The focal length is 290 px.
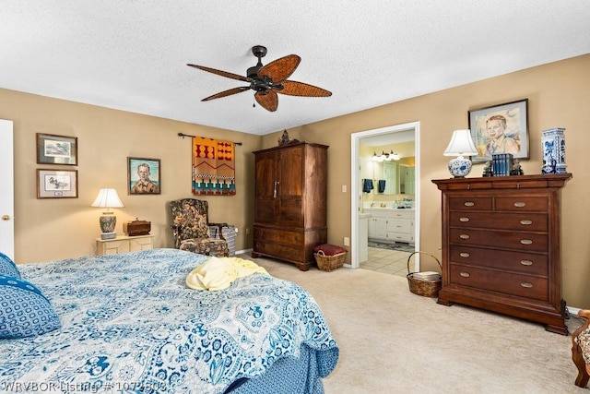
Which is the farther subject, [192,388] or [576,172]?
[576,172]

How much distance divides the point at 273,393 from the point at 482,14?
9.13 feet

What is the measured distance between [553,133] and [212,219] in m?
4.83

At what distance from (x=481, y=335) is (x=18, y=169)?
5.26 meters

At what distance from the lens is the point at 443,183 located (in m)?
3.04

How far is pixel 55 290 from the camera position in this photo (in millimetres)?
1555

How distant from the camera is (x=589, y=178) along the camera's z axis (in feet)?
8.81

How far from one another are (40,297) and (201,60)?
241 centimetres

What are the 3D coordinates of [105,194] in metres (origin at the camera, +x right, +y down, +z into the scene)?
(-2.52, -0.04, 3.84)

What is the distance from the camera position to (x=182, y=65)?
2934 mm

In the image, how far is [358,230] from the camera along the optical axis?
15.3ft

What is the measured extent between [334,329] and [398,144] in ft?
20.3

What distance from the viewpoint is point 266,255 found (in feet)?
17.0

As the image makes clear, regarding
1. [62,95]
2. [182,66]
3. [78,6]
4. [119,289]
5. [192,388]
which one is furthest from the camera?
[62,95]

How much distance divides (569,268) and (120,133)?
5728 millimetres

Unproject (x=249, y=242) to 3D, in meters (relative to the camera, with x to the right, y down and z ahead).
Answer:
(-0.94, 0.93, 5.95)

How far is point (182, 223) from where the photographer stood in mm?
4582

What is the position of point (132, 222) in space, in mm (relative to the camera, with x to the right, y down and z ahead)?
(-2309, 366, 4098)

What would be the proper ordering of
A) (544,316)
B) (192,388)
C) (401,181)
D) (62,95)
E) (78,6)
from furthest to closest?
(401,181), (62,95), (544,316), (78,6), (192,388)

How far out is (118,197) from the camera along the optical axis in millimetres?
3996

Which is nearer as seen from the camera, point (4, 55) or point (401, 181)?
point (4, 55)

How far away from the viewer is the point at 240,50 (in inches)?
103
